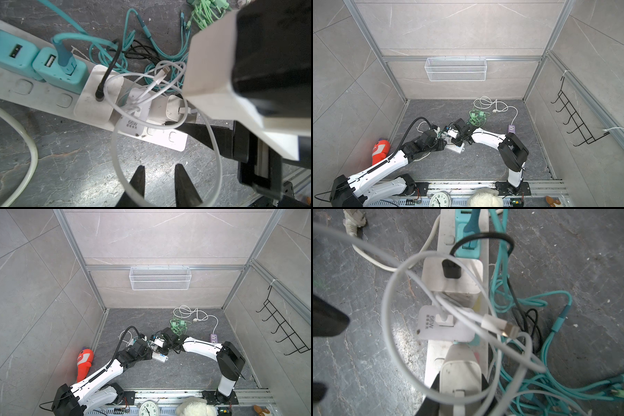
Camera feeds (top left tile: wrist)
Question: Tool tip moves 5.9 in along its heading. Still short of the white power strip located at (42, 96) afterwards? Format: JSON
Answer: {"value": false}

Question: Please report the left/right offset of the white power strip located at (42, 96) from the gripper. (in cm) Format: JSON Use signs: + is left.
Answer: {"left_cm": 14.3}

